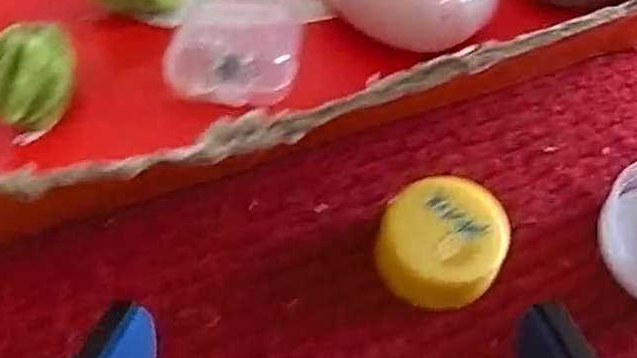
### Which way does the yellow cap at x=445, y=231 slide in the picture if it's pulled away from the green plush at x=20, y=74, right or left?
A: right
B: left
A

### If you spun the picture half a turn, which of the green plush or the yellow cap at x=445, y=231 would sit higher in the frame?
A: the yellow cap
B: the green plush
A

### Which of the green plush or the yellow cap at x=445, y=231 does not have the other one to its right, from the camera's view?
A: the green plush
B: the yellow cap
B

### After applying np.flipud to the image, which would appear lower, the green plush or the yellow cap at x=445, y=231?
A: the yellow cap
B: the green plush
B

